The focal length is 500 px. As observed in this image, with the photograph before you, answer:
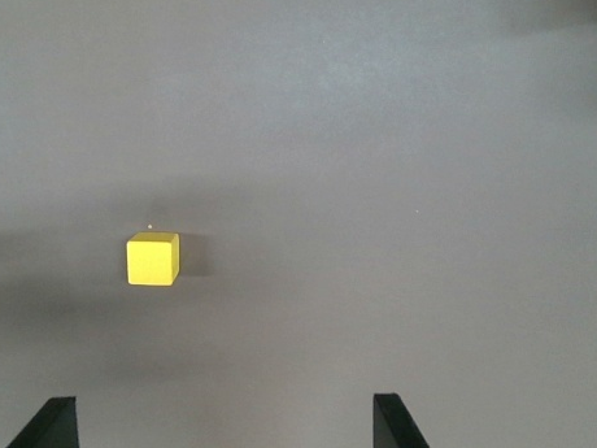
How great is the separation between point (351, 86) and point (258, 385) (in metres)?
0.373

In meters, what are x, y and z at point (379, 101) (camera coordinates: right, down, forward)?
(0.089, -0.135, 0.563)

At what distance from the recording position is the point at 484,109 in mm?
570

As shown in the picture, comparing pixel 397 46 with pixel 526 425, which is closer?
pixel 397 46

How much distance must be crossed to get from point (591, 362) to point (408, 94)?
39.8 cm

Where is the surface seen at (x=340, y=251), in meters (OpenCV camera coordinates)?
(0.048, 0.032, 0.595)

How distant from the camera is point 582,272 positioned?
2.014 ft

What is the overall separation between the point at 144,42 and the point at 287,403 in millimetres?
461

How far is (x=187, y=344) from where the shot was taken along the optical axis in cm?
60.9

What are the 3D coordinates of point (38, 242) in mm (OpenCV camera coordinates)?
(-310, 22, 574)

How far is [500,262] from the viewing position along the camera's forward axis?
0.607m

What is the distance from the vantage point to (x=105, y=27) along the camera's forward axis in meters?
0.532

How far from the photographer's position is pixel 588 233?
60.5cm

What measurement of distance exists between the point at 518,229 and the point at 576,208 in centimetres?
6.9

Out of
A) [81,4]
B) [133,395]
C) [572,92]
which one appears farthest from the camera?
[133,395]

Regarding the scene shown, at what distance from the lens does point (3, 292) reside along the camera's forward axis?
0.584 metres

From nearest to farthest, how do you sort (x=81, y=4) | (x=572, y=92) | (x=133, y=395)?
1. (x=81, y=4)
2. (x=572, y=92)
3. (x=133, y=395)

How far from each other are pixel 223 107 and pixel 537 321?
45.0cm

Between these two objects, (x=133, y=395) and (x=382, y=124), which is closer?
(x=382, y=124)

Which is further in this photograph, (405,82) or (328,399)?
(328,399)

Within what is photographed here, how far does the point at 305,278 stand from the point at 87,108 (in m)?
0.318

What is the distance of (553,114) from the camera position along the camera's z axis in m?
0.575

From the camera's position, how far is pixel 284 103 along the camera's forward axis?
0.558 meters
